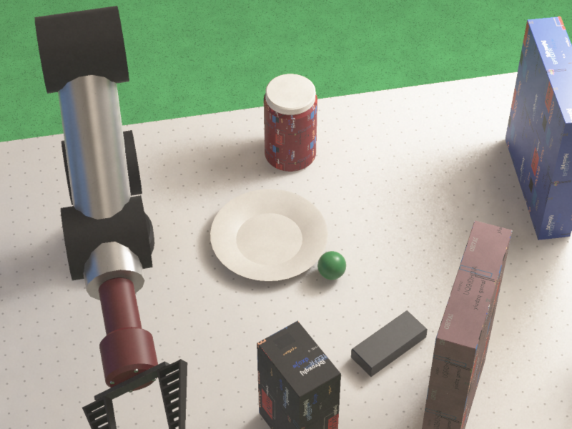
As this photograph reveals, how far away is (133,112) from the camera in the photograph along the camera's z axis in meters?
3.443

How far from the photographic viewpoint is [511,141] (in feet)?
6.933

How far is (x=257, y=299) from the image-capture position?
195.1 cm

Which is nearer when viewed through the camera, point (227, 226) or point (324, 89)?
point (227, 226)

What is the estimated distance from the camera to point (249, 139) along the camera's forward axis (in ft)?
7.064

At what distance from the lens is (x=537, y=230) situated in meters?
2.018

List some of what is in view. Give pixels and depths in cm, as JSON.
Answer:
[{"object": "box", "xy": [297, 382], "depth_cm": 165.7}, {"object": "plate", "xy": [269, 234], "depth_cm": 202.3}]

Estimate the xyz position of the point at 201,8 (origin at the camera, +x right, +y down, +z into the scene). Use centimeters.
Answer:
(-23.4, -57.6, 369.8)

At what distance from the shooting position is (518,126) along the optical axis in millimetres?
2062

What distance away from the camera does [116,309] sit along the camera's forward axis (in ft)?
5.146

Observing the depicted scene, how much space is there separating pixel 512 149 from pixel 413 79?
4.688 ft

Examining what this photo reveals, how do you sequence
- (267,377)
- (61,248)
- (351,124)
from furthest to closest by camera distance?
1. (351,124)
2. (61,248)
3. (267,377)

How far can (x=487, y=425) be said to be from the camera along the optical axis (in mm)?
1816

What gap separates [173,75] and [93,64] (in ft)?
6.447

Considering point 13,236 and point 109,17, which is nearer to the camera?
point 109,17

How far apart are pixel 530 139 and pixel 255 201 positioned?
0.430 m

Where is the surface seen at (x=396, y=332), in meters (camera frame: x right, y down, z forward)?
(0.157, 0.168, 1.885)

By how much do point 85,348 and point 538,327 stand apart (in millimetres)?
653
